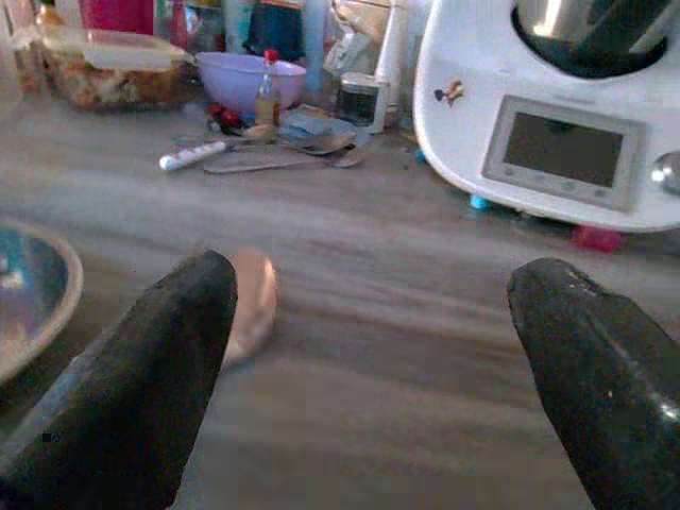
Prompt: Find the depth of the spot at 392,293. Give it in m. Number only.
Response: 0.259

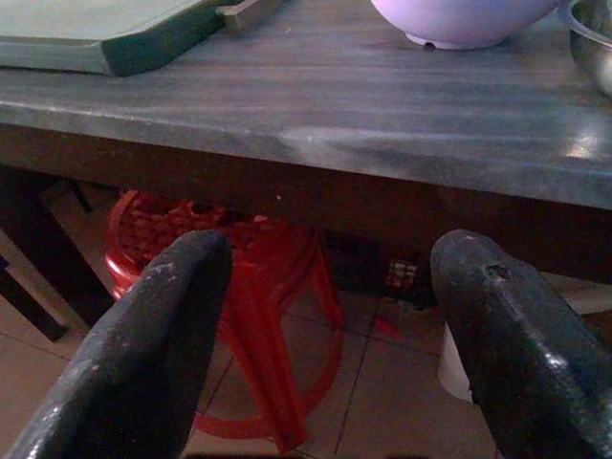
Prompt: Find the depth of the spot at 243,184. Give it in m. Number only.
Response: 0.244

